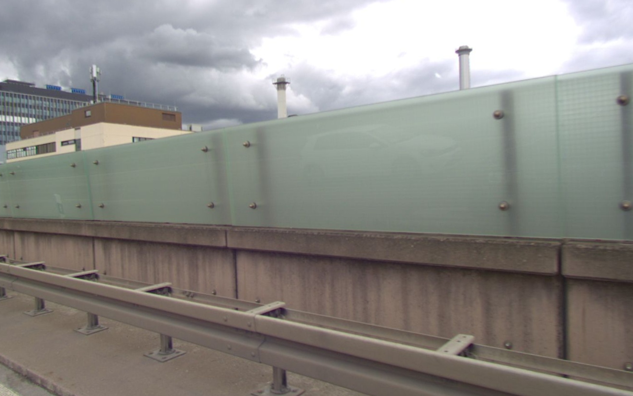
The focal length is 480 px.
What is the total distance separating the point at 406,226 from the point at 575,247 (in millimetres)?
1166

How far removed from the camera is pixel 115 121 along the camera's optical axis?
75.5 meters

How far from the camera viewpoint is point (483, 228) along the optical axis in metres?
3.54

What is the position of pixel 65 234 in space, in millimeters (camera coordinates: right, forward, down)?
(-3959, 7190, 571)

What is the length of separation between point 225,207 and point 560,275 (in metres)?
3.24

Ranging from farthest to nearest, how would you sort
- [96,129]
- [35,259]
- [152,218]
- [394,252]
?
[96,129] → [35,259] → [152,218] → [394,252]

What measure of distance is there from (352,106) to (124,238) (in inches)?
147

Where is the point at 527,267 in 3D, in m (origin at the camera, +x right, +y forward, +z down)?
(1.35, 3.23, 0.44)

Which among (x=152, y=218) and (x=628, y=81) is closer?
(x=628, y=81)

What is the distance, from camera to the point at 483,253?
336cm

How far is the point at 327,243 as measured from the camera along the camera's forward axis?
4.12m

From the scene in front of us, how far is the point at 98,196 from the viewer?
22.0 ft

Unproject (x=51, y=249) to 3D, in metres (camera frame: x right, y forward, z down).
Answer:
(-4.38, 7.49, 0.83)

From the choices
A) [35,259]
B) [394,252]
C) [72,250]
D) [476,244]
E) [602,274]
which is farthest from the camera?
[35,259]

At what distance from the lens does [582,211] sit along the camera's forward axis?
3.17 m

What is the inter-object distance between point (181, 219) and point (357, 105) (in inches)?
106

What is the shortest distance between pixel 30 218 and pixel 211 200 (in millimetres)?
4853

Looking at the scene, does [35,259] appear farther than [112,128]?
No

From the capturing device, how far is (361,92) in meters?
3.99

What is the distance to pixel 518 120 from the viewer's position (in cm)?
331

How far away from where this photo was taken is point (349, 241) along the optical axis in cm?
397

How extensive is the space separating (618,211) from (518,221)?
0.55 m

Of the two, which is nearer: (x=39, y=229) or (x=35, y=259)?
(x=39, y=229)
